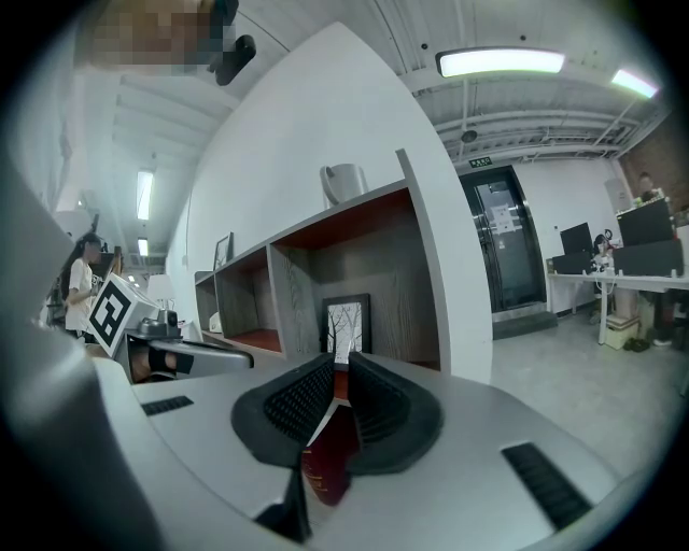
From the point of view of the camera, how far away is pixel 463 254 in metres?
0.24

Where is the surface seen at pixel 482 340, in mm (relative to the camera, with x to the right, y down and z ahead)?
(239, 118, 219)

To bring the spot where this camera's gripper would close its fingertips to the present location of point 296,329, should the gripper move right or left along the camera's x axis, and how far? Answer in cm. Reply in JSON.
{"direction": "left", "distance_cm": 8.6}

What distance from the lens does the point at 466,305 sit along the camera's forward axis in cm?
23.6

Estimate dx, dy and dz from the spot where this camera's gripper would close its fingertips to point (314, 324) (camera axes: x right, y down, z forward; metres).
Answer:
(-0.059, 0.062, 0.243)

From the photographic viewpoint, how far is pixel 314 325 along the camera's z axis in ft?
1.15

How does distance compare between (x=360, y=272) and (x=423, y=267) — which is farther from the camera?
(x=360, y=272)

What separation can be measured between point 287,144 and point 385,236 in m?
0.49

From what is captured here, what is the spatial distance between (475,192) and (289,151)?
10.141 feet

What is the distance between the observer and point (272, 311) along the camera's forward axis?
1.600 feet

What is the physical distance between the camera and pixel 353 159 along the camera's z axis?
13.36 inches

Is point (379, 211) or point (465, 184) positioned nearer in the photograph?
point (379, 211)

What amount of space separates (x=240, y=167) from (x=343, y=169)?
74.0 centimetres

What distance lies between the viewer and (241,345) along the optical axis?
14.11 inches

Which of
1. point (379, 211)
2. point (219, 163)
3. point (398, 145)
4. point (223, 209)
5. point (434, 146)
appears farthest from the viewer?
point (219, 163)

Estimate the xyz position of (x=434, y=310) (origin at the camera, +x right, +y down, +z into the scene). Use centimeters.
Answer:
(16.0, 6.7, 26.4)

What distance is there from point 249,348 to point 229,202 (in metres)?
0.72

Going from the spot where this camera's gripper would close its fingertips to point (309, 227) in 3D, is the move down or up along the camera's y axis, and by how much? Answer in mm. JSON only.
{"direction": "up", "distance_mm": 124}

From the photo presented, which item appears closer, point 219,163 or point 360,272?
point 360,272

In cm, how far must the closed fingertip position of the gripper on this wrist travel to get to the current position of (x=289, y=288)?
22.5

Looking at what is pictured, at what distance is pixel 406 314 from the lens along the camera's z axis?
0.29 m

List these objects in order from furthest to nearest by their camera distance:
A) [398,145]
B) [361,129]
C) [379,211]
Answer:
[361,129] > [398,145] > [379,211]

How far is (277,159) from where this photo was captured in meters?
0.49

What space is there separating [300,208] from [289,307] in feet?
0.90

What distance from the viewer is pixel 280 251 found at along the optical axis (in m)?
0.30

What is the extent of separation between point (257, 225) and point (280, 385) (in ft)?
1.94

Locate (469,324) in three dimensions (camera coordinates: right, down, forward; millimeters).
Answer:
(215, 89, 232)
